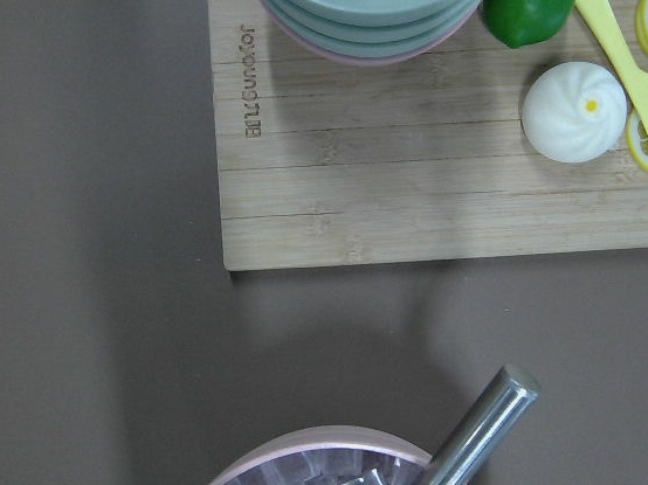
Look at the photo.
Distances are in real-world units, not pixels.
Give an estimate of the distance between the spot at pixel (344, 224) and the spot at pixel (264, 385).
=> 4.7 inches
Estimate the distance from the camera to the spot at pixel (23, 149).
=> 14.3 inches
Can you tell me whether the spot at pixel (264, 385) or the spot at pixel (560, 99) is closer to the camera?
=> the spot at pixel (560, 99)
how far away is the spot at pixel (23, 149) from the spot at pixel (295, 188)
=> 7.2 inches
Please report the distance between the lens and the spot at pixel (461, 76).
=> 13.1 inches
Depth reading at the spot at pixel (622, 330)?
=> 13.7 inches
